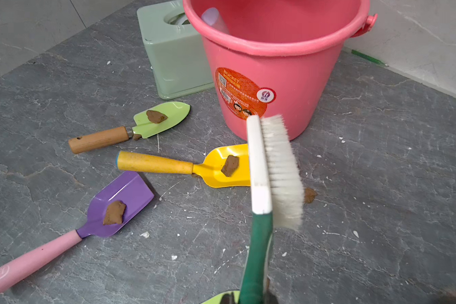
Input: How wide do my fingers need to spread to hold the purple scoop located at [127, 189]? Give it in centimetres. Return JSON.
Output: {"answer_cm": 5.9}
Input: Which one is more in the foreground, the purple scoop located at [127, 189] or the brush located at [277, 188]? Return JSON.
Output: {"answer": "brush"}
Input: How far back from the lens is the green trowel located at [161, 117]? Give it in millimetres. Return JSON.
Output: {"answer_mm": 399}
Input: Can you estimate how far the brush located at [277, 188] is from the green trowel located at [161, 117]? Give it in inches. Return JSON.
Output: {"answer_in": 13.4}
